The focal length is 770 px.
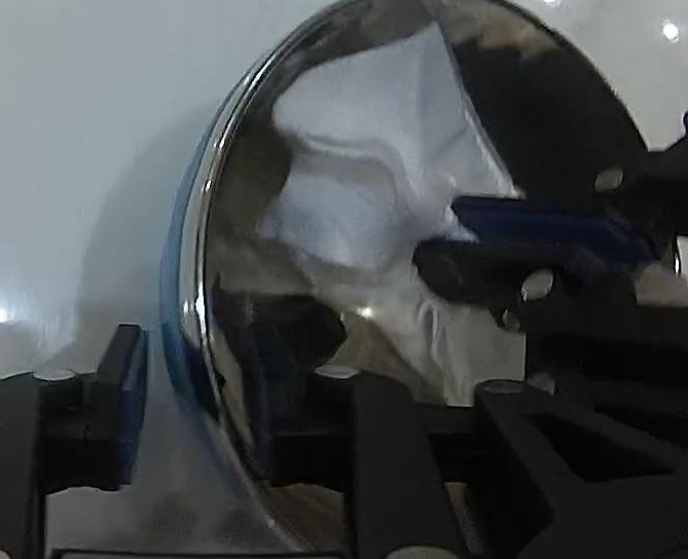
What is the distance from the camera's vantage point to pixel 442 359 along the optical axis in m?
0.176

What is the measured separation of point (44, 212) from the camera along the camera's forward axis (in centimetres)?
17.5

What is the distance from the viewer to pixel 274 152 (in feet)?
0.508

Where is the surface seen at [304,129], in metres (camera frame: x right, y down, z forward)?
(-0.008, -0.031, 0.157)

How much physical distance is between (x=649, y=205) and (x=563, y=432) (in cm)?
7.9

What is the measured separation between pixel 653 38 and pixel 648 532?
29.4 centimetres

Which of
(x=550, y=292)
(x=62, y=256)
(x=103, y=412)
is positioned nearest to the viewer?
(x=103, y=412)

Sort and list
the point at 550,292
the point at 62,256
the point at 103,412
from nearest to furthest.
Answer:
the point at 103,412, the point at 550,292, the point at 62,256

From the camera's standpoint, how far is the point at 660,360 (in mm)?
120

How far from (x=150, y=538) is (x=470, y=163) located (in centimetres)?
12.0

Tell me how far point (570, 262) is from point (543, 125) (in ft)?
0.148

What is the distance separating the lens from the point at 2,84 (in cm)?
17.2

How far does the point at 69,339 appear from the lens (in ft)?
0.577

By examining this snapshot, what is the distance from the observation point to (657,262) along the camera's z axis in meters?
0.154

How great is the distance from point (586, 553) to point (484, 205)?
0.392ft

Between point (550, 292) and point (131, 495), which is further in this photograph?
point (131, 495)

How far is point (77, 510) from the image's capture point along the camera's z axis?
6.83 inches

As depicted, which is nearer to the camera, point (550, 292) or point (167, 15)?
point (550, 292)

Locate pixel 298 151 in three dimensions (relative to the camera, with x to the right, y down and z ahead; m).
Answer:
(-0.009, -0.026, 0.158)

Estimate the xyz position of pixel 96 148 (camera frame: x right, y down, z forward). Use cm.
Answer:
(-6.2, -3.2, 18.3)

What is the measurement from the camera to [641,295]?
0.467ft

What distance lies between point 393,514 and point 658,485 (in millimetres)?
29

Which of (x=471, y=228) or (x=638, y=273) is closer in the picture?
(x=638, y=273)
